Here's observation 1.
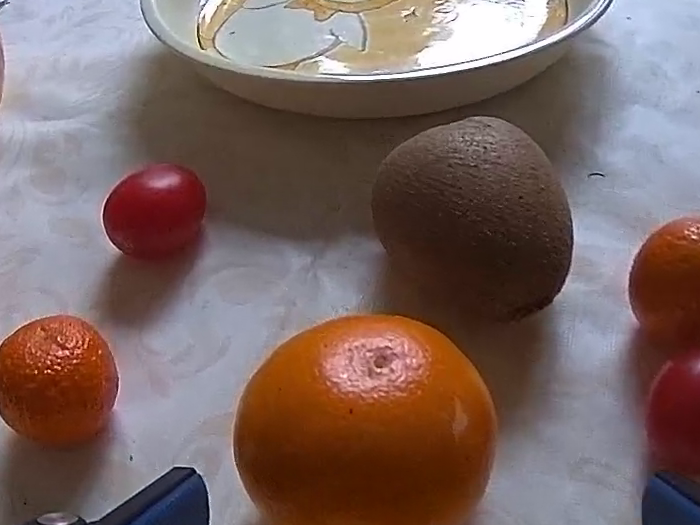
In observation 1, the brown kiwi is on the right.
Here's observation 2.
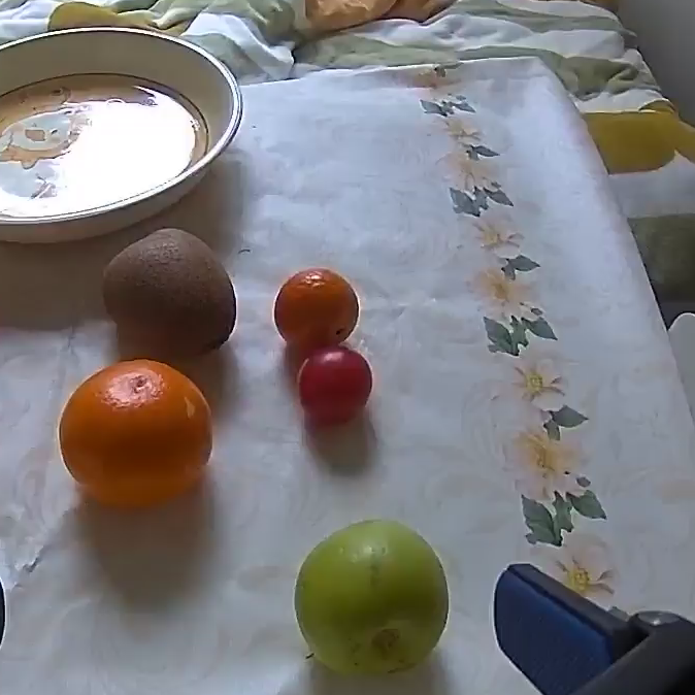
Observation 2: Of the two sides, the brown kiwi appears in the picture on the left.
